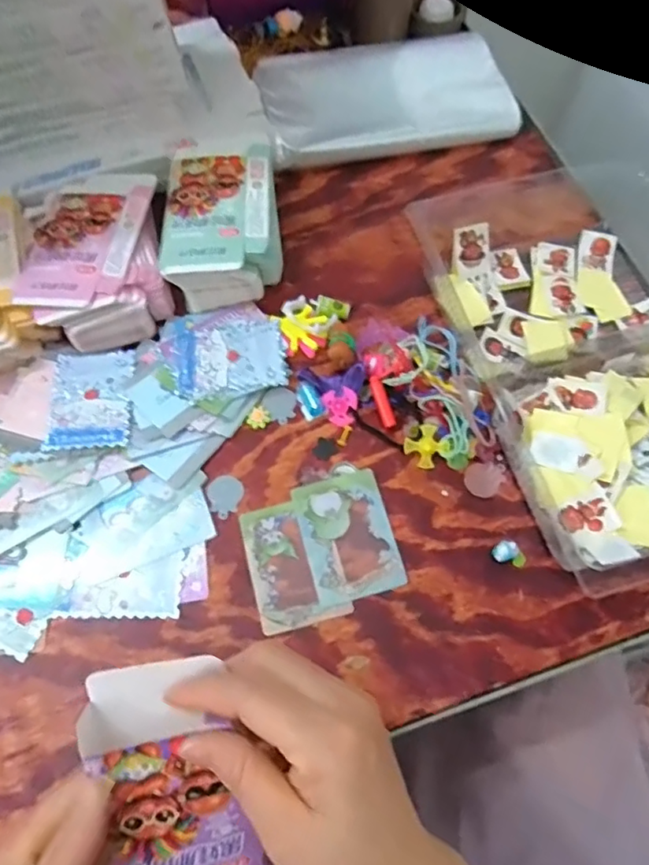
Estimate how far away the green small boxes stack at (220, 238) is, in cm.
49.6
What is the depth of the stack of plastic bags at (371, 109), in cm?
58.8
